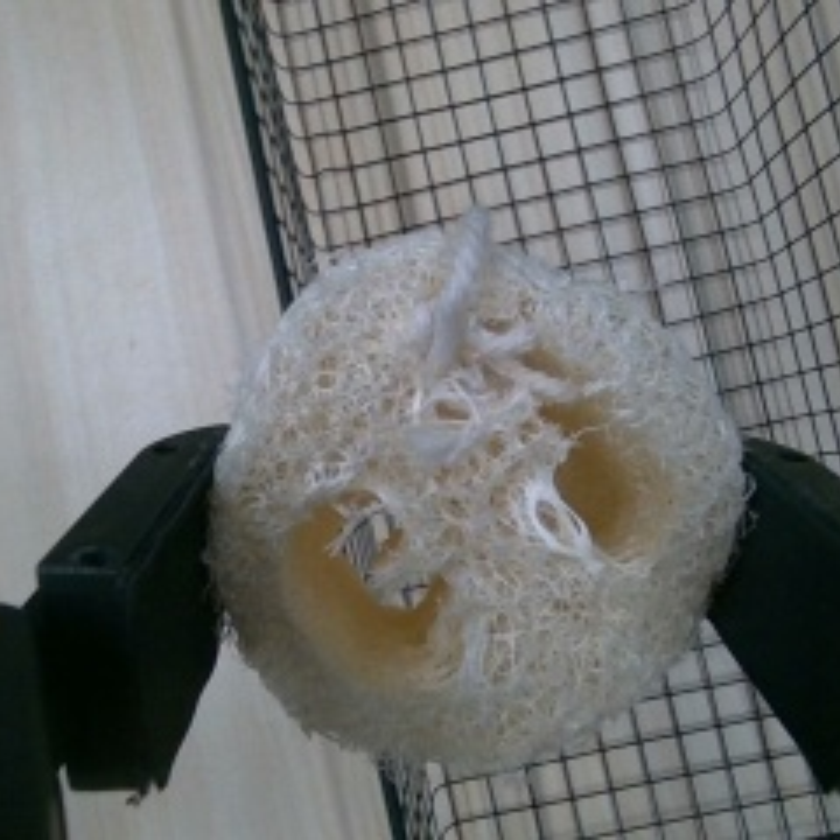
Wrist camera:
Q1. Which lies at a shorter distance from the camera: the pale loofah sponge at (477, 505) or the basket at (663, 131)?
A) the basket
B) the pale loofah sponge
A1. B

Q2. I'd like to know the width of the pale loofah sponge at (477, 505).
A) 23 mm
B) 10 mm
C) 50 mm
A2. C

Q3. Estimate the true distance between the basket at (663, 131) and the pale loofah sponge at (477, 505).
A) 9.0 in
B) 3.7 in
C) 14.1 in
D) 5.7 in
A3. A

